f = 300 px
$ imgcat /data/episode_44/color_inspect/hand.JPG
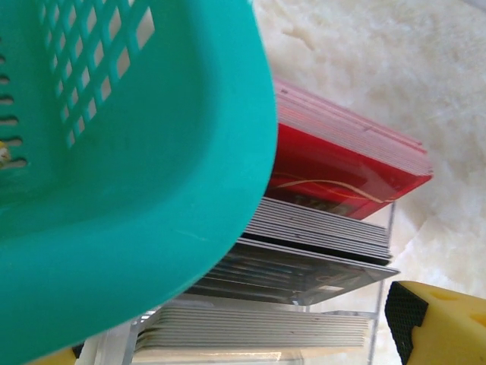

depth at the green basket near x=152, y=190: 4.4 centimeters
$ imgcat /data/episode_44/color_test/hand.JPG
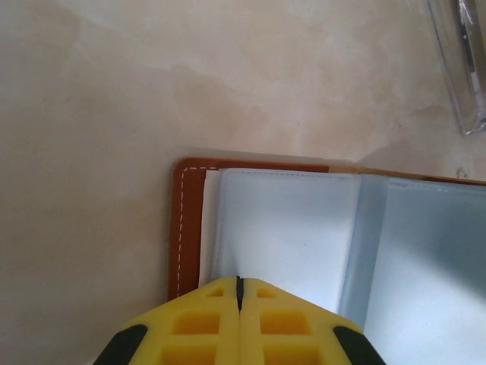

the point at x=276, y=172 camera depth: 10.1 centimeters
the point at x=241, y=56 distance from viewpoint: 9.0 centimeters
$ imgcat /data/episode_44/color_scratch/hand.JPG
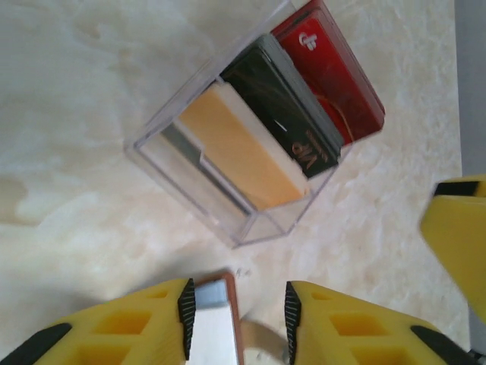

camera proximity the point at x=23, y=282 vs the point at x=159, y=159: The point at x=23, y=282
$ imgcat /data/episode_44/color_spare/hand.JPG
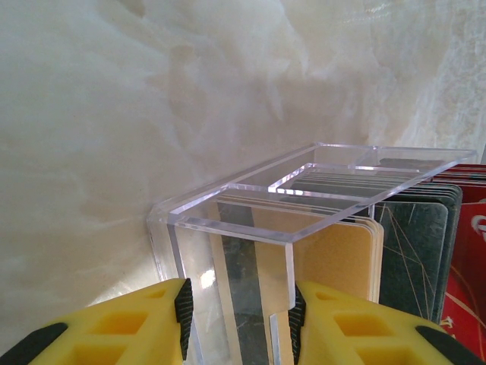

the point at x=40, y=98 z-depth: 7.3 centimeters
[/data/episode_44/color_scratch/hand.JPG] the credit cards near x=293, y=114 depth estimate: 17.4 centimeters
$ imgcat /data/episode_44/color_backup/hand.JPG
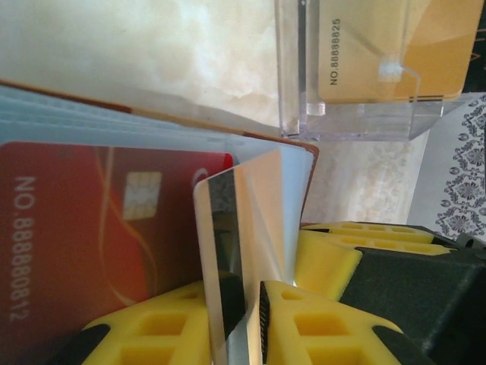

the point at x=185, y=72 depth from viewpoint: 8.1 centimeters
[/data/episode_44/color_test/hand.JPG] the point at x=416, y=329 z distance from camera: 11.5 centimeters
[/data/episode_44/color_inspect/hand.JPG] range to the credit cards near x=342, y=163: 10.2 centimeters
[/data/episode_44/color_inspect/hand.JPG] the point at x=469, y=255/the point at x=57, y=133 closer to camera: The point at x=57, y=133
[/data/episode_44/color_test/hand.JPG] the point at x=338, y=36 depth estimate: 10.6 centimeters
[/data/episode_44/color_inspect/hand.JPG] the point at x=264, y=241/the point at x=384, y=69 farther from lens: The point at x=384, y=69
